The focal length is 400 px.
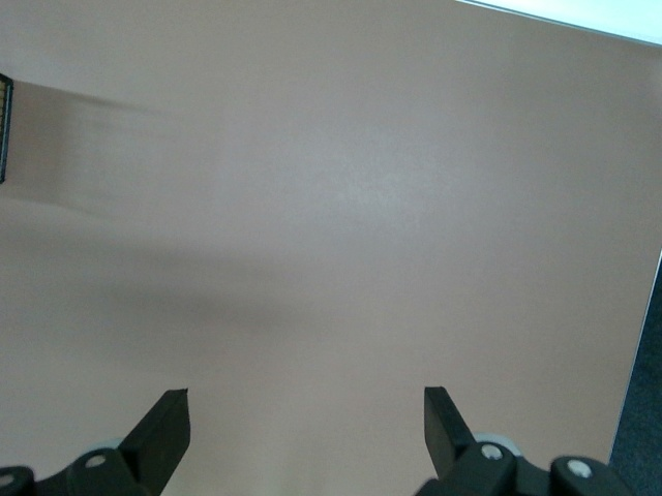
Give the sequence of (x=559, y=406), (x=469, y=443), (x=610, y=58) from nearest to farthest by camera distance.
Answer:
(x=469, y=443) → (x=610, y=58) → (x=559, y=406)

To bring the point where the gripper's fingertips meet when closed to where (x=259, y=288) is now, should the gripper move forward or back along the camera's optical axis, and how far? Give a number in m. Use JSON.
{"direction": "forward", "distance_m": 0.485}

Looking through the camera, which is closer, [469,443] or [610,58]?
[469,443]

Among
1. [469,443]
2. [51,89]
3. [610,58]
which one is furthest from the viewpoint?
[610,58]

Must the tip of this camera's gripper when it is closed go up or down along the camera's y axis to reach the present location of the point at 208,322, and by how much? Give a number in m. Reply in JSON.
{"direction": "down", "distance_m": 0.059}

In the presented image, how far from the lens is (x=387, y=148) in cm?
64.1

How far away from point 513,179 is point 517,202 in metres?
0.038

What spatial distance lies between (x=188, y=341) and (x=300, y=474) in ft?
0.982

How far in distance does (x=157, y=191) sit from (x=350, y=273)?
33.1cm

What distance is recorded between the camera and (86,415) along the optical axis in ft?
2.134

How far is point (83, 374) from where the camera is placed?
2.113 feet

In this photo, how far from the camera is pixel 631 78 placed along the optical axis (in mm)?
654

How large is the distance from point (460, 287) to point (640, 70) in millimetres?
464

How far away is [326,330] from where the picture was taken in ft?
2.173

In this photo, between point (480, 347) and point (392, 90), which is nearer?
point (392, 90)

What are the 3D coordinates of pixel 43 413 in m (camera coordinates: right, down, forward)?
(-0.472, 0.268, 0.646)

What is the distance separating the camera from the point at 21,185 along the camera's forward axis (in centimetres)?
61.2

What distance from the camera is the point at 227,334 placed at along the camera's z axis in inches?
25.70

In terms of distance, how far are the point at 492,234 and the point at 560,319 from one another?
0.195m

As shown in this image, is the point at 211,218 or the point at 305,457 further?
the point at 305,457

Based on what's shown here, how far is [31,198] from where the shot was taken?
0.615 metres

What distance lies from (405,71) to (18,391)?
2.645 feet

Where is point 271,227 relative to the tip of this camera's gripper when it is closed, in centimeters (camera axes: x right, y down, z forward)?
(-8.8, -9.5, 47.7)

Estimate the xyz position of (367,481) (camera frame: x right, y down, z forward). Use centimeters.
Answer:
(5.9, 40.3, 69.2)

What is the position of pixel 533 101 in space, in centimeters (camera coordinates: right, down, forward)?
(32.6, -24.2, 64.9)

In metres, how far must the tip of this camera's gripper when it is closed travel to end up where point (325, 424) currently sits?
0.566

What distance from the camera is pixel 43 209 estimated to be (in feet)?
2.025
